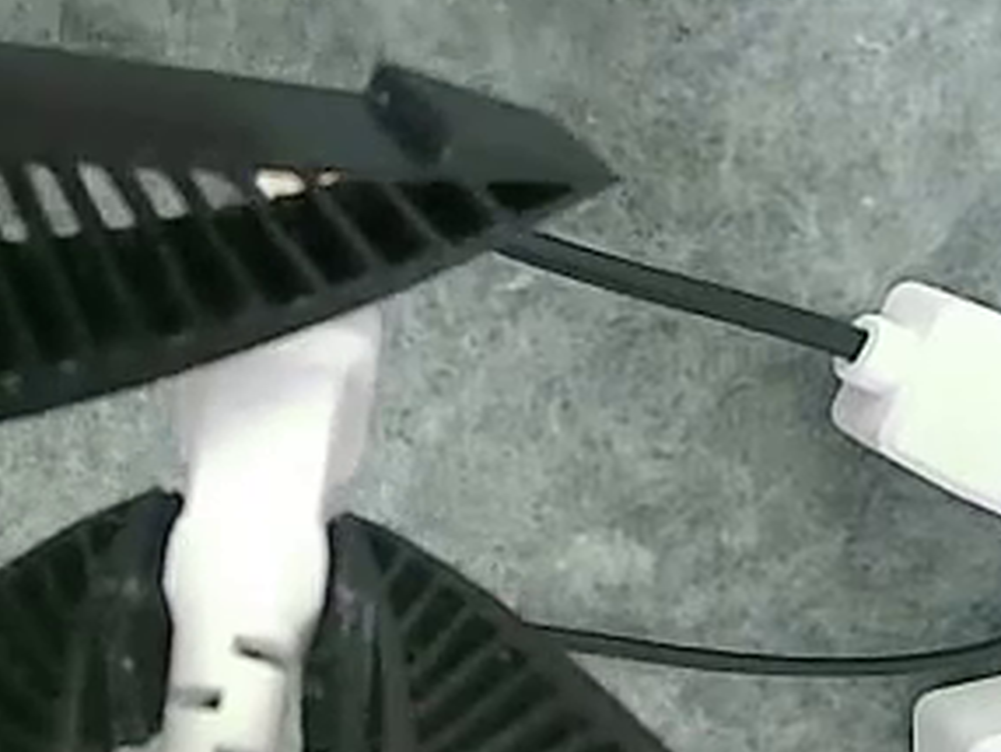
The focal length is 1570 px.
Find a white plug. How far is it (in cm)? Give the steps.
Location: (229, 680)
Opposite edges: (166, 575), (325, 605)
Size in pixels = √((325 - 166)² + (605 - 575)²) = 162 px
Actual size ≈ 1.1 cm
Depth = focal length · actual size / size in pixels = 1570 · 1.1 / 162 = 10.7 cm
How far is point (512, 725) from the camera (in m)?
0.103
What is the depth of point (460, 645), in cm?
11.2
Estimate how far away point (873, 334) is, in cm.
25.3
